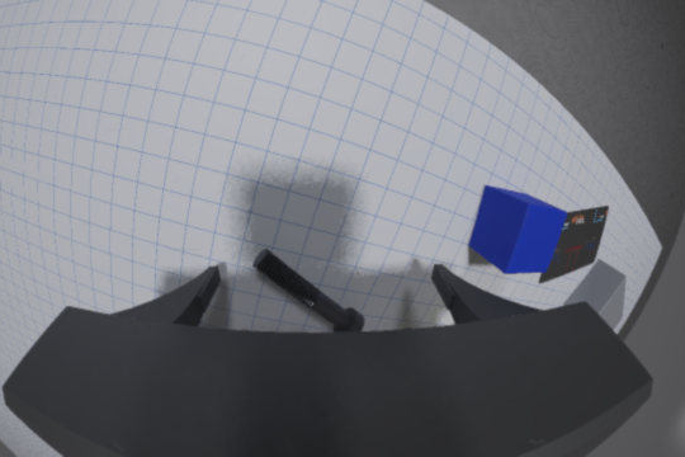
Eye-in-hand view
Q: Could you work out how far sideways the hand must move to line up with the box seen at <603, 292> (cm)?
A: right 23.0 centimetres
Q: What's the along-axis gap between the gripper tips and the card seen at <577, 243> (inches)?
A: 1.7 inches
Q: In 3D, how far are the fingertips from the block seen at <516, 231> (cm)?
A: 8.4 centimetres
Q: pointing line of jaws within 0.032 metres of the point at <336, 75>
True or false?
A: false
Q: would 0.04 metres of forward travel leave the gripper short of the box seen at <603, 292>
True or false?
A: false
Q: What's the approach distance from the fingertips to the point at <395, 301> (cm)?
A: 2.2 centimetres
